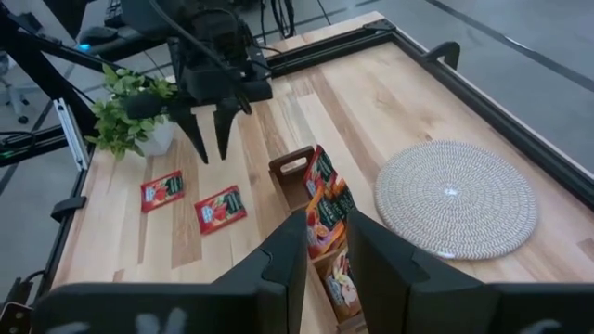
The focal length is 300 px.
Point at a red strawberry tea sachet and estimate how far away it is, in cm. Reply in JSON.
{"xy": [219, 210], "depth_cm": 47.4}
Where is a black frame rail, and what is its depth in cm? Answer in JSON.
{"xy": [378, 32], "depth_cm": 71.9}
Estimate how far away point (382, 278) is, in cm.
7.3
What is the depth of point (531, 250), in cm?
34.7
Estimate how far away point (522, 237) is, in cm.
35.1
